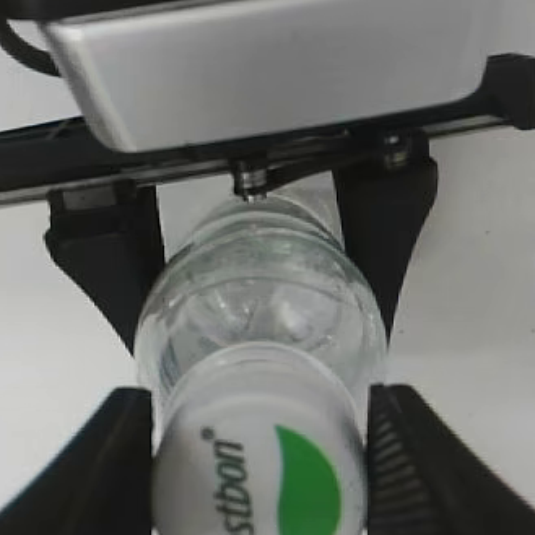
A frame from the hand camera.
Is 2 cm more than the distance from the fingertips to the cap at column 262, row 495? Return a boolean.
true
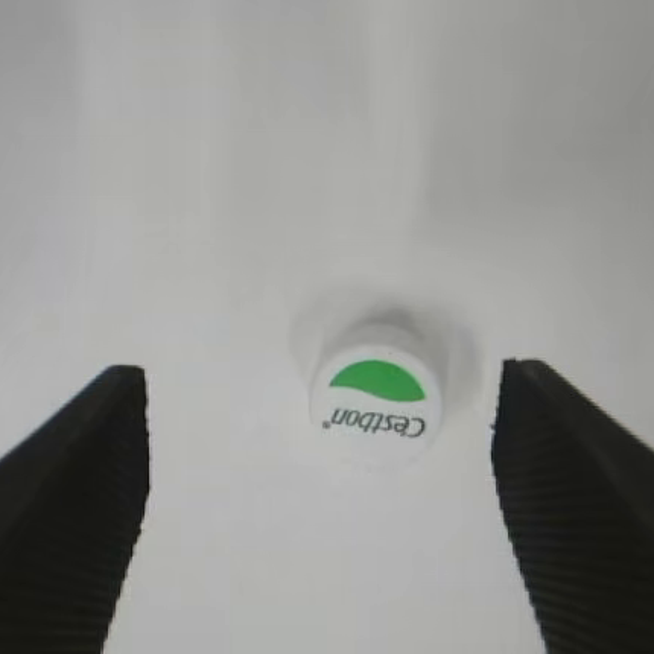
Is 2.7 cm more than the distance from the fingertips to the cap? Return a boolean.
false
